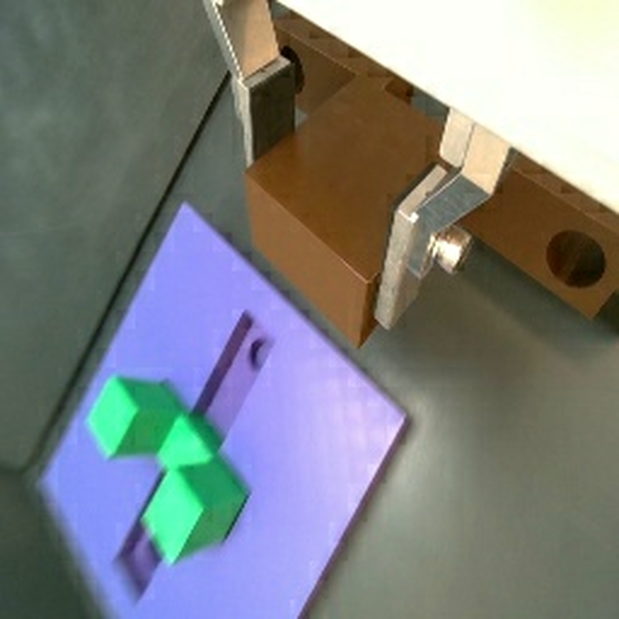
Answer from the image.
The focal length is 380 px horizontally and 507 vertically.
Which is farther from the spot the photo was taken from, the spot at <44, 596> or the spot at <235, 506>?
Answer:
spot at <44, 596>
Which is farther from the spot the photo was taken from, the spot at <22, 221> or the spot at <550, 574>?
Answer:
spot at <22, 221>
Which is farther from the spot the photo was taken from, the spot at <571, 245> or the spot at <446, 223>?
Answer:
spot at <571, 245>
